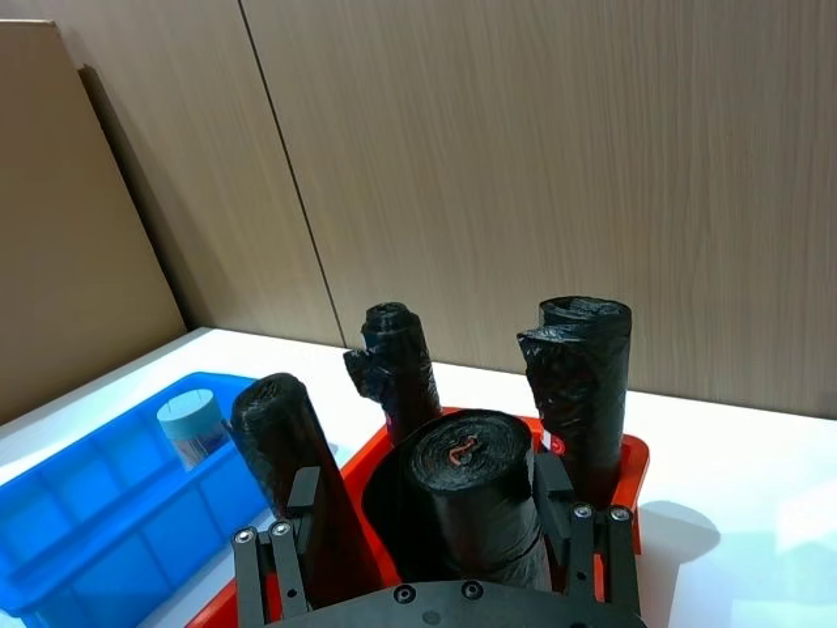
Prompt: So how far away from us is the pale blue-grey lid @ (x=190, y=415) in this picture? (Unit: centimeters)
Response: 43 cm.

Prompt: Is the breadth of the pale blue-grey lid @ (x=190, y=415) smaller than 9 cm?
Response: Yes.

